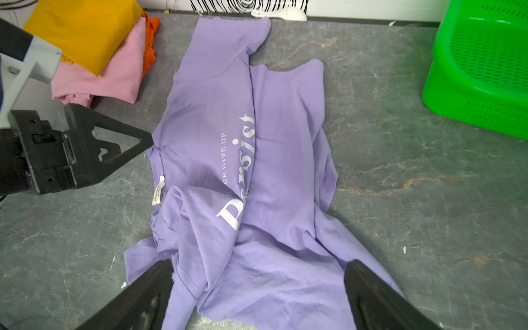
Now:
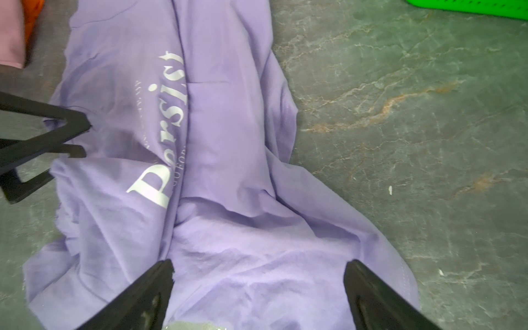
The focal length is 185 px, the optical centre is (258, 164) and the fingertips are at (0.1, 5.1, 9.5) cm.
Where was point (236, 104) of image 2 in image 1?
[293, 163]
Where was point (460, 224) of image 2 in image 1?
[459, 288]
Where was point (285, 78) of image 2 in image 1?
[329, 148]
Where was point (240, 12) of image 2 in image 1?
[302, 97]
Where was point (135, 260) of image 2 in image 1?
[213, 265]
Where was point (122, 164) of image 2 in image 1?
[212, 194]
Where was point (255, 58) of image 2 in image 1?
[310, 133]
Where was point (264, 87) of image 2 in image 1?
[315, 155]
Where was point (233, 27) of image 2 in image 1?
[297, 107]
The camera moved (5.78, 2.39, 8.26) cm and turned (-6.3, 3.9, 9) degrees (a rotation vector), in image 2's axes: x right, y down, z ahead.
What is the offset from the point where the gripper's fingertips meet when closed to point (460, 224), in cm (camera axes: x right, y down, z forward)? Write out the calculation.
Match in image 1: (459, 288)
Lens distortion: small
Without the rotation = (459, 288) rotated by (6.3, -3.9, -9) degrees = (437, 226)
Parallax in x = 437 - 460 = -23 px
Pixels from centre = 437 - 258 = 179 px
Depth = (focal length * move right - pixels from centre * move ahead) / parallax = (185 * 5.78 - 179 * 8.26) / (-23) = (1069.3 - 1478.54) / (-23) = -409.24 / (-23) = 17.8 cm
Right of the camera: about 19.5 cm
Down from the camera: about 5.4 cm
Offset = (right, down, depth) - fingertips = (19.5, 5.4, 17.8) - (0.1, 5.1, 9.5) = (19.4, 0.3, 8.3) cm
If I closed now, would that point be between the fingertips? no
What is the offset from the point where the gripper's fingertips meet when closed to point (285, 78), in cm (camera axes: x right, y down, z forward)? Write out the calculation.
Match in image 1: (329, 148)
Lens distortion: small, but non-square pixels can throw off triangulation
Estimated depth: about 22.4 cm
Right of the camera: about 3.3 cm
Down from the camera: about -9.7 cm
Offset = (right, down, depth) - fingertips = (3.3, -9.7, 22.4) - (0.1, 5.1, 9.5) = (3.2, -14.8, 12.9) cm
If I closed now, would that point be between the fingertips? no
